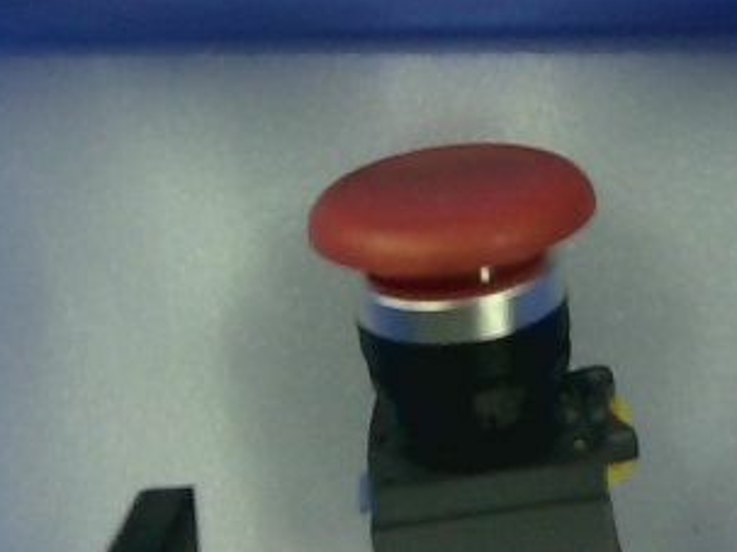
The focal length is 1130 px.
- Along its longest axis, how long is the red button at (x=458, y=215) (mm)?
- 38 mm.
